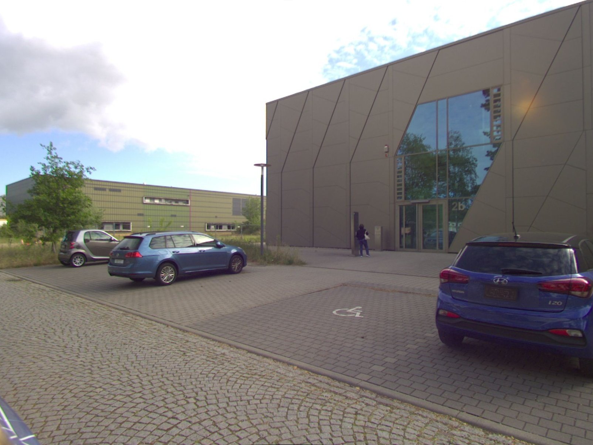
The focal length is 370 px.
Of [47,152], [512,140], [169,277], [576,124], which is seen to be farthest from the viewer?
[47,152]

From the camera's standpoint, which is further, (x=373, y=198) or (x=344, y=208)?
(x=344, y=208)

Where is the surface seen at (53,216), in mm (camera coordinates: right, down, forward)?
(-12483, -327, 18827)

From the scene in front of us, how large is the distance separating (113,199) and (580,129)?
7224 centimetres

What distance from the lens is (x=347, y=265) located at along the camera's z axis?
1424 cm

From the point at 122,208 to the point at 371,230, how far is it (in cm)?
6372

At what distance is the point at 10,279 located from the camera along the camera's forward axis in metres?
12.5

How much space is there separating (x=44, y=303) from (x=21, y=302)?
0.62 meters

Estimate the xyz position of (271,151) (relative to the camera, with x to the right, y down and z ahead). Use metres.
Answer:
(-1.74, -4.79, 25.76)

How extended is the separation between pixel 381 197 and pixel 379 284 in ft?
36.6

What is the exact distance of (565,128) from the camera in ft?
49.1

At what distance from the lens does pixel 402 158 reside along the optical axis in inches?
764

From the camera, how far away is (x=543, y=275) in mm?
3935

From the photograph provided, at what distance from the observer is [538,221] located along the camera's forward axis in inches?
610

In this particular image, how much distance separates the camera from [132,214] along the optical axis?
7293 cm

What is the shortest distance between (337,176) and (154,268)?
14170mm

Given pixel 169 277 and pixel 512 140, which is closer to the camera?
pixel 169 277

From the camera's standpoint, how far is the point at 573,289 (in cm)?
384

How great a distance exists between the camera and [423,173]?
136ft

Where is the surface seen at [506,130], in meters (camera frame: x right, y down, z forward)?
(9.16, -3.90, 16.27)

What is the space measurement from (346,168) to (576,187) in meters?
10.8

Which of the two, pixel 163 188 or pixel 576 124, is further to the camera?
pixel 163 188

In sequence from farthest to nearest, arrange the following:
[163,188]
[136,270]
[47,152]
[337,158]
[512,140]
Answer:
1. [163,188]
2. [337,158]
3. [47,152]
4. [512,140]
5. [136,270]
